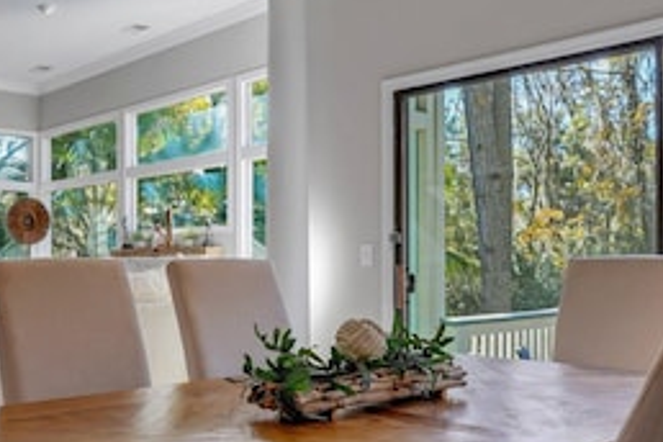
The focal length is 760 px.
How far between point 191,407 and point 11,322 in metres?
0.58

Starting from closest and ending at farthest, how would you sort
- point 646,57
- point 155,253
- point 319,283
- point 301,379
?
point 301,379, point 646,57, point 319,283, point 155,253

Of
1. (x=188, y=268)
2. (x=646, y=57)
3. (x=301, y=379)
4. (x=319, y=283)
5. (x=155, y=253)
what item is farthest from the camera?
(x=155, y=253)

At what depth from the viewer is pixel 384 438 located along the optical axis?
144 centimetres

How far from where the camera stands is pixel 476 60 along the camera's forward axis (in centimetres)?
376

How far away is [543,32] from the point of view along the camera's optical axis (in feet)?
11.7

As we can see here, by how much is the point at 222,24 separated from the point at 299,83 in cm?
206

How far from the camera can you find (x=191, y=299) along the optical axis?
2.27 m

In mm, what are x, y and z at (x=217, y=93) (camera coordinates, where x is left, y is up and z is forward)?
(981, 1064, 6293)

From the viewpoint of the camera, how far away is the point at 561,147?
12.1 ft

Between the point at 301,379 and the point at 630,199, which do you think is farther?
the point at 630,199

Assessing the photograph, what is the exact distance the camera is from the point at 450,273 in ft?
13.1

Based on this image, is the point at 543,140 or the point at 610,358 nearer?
the point at 610,358

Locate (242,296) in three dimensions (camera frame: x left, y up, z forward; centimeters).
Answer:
(30, -25, 243)

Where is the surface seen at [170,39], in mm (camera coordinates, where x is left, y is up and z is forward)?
(1432, 1596, 6545)

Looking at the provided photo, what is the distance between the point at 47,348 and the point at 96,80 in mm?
6002

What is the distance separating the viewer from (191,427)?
1.44 meters

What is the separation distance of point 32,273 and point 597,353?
177 cm

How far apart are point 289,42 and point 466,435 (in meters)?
3.28

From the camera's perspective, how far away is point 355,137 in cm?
420

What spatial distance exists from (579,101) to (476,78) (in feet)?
1.54

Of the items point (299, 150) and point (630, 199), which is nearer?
point (630, 199)

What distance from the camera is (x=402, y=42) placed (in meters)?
4.03
